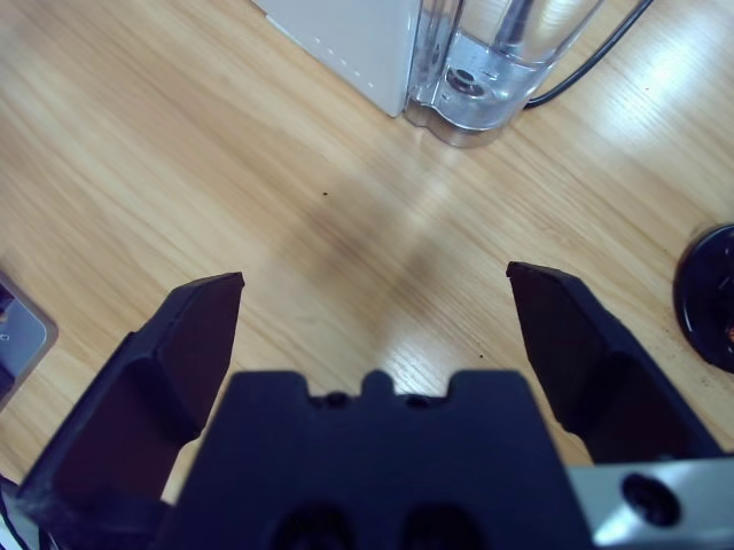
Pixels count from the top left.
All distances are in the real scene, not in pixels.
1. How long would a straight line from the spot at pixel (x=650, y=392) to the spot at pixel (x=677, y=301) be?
around 24.1 cm
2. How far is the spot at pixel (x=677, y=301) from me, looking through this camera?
around 24.3 cm
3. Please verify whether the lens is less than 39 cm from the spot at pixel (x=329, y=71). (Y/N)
Y
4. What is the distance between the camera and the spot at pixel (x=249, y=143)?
around 24.7 cm
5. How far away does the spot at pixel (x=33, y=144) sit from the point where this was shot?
around 24.4 cm
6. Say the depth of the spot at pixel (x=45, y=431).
around 23.1 cm
